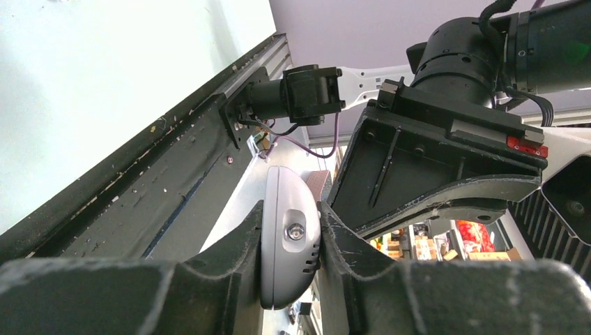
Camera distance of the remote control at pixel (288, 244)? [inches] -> Roughly 3.5 in from the viewpoint.
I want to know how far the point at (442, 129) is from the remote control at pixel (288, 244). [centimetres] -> Around 12.3 cm, point to point.
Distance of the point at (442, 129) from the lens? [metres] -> The point at (442, 129) sits about 0.167 m away.
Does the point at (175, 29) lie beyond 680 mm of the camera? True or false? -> false
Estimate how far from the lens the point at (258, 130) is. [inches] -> Looks like 21.0 in.
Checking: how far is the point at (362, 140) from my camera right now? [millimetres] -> I'd say 184 mm.
